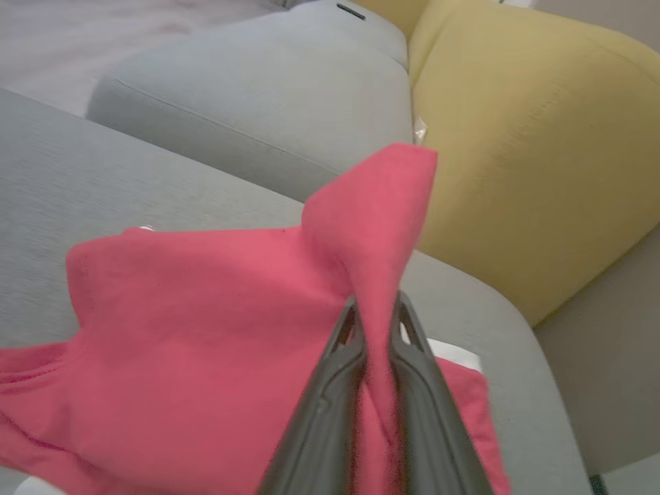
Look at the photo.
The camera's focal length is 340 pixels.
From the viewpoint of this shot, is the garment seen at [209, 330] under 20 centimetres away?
yes

